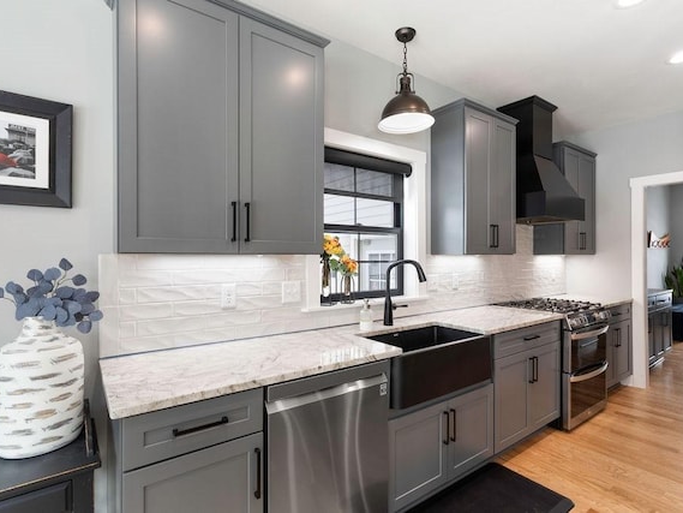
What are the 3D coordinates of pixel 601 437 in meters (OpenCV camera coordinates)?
(2.07, 1.44, 2.86)

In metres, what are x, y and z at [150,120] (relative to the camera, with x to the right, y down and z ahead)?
(-0.81, -0.57, 1.57)

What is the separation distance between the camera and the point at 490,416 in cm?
238

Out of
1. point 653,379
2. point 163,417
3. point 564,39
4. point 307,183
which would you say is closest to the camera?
point 163,417

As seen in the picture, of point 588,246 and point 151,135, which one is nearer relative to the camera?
point 151,135

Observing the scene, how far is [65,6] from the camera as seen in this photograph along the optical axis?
1670 millimetres

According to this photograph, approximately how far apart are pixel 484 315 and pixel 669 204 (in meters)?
6.77

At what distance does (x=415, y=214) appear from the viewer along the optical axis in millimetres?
2942

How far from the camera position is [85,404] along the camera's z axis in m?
1.62

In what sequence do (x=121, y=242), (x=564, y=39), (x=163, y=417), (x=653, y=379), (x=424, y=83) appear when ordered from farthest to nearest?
(x=653, y=379) → (x=424, y=83) → (x=564, y=39) → (x=121, y=242) → (x=163, y=417)

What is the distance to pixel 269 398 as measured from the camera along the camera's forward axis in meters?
1.46

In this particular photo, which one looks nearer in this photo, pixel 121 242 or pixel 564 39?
pixel 121 242

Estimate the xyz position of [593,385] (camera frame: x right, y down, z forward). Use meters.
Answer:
(2.23, 1.14, 3.19)

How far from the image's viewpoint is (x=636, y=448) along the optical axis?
2681mm

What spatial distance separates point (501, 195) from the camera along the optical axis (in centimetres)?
310

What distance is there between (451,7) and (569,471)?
306 centimetres

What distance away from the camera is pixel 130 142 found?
153 centimetres

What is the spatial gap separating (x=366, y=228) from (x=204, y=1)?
1664 millimetres

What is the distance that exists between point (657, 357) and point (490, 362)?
3.95 meters

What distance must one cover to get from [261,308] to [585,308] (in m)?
2.95

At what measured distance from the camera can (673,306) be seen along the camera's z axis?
6250mm

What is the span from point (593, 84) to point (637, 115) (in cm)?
120

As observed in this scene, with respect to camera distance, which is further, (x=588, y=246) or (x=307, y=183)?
(x=588, y=246)
